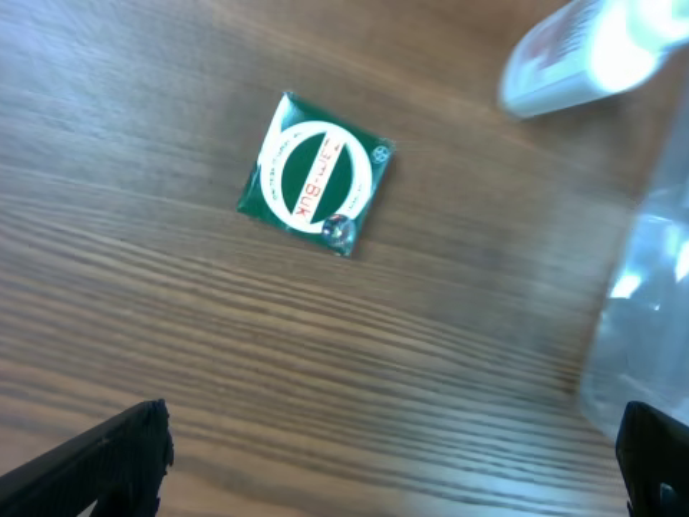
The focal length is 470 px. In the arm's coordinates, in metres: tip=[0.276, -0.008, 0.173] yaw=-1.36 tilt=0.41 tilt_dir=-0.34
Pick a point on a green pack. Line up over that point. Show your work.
Green pack: pixel (325, 158)
Going straight down, the gripper lands at: (327, 283)
Error right in the picture ≈ -0.003 m
Error up in the picture ≈ 0.068 m
Picture right, in the arm's axes = (cos(yaw), sin(yaw)) = (cos(-1.36), sin(-1.36)) = (0.209, -0.978)
Picture up, in the arm's axes = (-sin(yaw), cos(yaw)) = (0.978, 0.209)
Move = error right × picture right + error up × picture up = -0.003 × (0.209, -0.978) + 0.068 × (0.978, 0.209) = (0.066, 0.017) m
Goal = tip + move = (0.276, -0.008) + (0.066, 0.017) = (0.342, 0.009) m
Distance to move = √(0.066² + 0.017²) = 0.068 m
Lined up already (within 0.02 m)? 0.068 ≥ 0.02, so no
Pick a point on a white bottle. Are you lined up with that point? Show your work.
White bottle: pixel (589, 55)
Going straight down, the gripper lands at: (327, 283)
Error right in the picture ≈ 0.101 m
Error up in the picture ≈ 0.107 m
Picture right, in the arm's axes = (cos(yaw), sin(yaw)) = (cos(-1.36), sin(-1.36)) = (0.209, -0.978)
Picture up, in the arm's axes = (-sin(yaw), cos(yaw)) = (0.978, 0.209)
Move = error right × picture right + error up × picture up = 0.101 × (0.209, -0.978) + 0.107 × (0.978, 0.209) = (0.126, -0.076) m
Goal = tip + move = (0.276, -0.008) + (0.126, -0.076) = (0.402, -0.084) m
Distance to move = √(0.126² + (-0.076)²) = 0.147 m
Lined up (within 0.02 m)? 0.147 ≥ 0.02, so no
